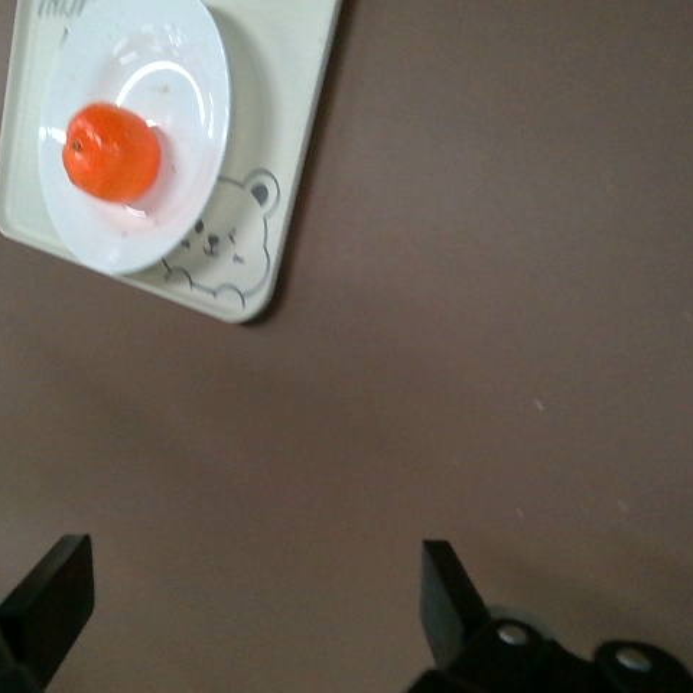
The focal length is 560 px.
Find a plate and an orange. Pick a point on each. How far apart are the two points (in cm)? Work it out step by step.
Plate: pixel (147, 57), depth ≈ 43.5 cm
Orange: pixel (110, 147), depth ≈ 40.7 cm
Gap across the image ≈ 8.4 cm
Depth gap = 43.5 − 40.7 = 2.8 cm
Distance = √(gap across the image² + depth gap²) = √(8.4² + 2.8²) = 8.9 cm
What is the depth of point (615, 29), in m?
0.274
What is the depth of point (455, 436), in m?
0.329
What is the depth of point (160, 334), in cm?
46.6
